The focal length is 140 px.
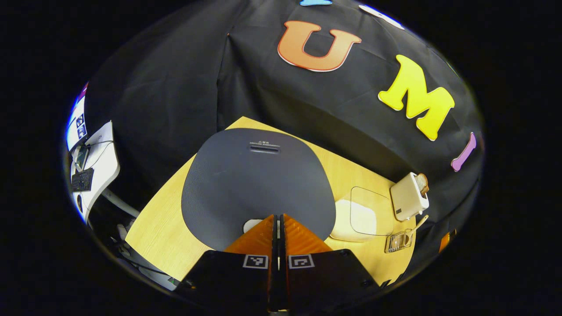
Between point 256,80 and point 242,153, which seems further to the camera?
point 256,80

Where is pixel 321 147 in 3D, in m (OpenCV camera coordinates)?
(0.186, -0.067, 0.606)

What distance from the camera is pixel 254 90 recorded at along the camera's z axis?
20.90 inches

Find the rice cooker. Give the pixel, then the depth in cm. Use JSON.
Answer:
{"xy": [259, 184], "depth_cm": 18.2}

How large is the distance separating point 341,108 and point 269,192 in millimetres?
446

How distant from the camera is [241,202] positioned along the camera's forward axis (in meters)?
0.158

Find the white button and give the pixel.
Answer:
(250, 225)

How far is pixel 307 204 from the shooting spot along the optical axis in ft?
0.582

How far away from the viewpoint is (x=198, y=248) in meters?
0.201

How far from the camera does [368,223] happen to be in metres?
0.321

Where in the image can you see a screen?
[77,124]

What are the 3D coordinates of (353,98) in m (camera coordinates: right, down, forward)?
(0.263, -0.251, 0.403)

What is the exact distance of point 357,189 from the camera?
351mm

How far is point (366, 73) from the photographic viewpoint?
323mm

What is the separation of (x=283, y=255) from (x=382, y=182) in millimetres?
668

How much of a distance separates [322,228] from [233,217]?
0.113m

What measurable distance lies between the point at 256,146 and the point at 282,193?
97 mm

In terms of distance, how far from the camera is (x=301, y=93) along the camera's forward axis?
18.25 inches

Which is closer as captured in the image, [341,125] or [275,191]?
[275,191]

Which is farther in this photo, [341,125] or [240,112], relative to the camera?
[240,112]
